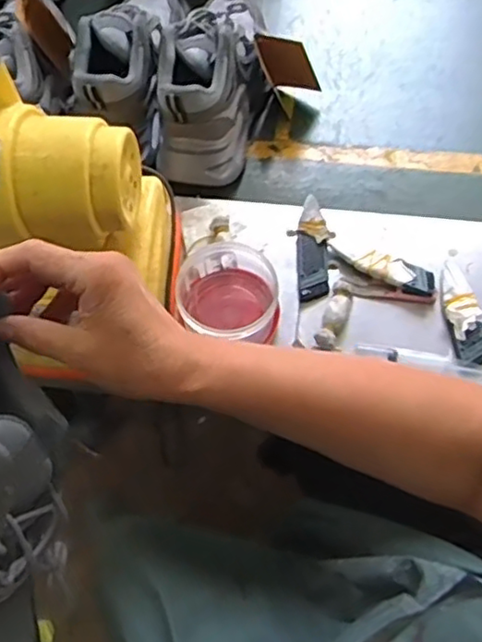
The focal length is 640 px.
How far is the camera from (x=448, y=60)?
888 mm

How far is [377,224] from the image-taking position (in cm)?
72.8

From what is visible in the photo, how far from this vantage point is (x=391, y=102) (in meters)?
0.86

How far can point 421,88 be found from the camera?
867 mm

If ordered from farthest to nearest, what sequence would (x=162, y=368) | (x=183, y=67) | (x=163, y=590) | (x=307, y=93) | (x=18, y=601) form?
(x=307, y=93)
(x=183, y=67)
(x=163, y=590)
(x=18, y=601)
(x=162, y=368)

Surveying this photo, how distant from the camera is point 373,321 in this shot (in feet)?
2.19

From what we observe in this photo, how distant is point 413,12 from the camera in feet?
3.07

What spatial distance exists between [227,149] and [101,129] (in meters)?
0.24

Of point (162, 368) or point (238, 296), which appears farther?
point (238, 296)

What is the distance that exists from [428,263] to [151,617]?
468mm

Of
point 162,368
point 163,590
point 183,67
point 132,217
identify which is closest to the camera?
point 162,368

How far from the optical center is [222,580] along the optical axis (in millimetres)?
707

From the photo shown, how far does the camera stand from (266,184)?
808 mm

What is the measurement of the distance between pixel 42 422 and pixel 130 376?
0.234ft

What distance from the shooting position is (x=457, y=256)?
2.282ft

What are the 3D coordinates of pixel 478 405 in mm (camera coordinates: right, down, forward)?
(152, 54, 410)

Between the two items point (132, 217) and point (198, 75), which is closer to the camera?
point (132, 217)

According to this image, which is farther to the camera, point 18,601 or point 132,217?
point 132,217

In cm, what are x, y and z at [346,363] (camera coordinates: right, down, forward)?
(6.8, 2.7, 41.5)

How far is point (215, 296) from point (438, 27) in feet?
1.82

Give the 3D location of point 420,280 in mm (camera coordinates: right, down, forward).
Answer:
(190, -43, 679)

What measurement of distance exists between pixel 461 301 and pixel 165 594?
429 mm

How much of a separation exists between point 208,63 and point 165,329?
47.8 cm
